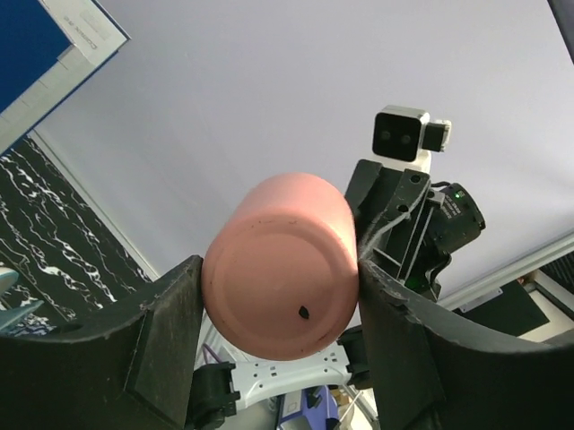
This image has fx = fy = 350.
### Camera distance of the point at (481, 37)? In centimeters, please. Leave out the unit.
68.4

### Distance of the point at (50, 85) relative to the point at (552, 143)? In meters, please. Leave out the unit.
0.959

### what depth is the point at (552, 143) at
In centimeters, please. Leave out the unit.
74.4

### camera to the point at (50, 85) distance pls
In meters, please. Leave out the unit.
0.536

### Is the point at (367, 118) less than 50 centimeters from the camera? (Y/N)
N

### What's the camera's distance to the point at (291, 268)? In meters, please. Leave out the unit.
0.128

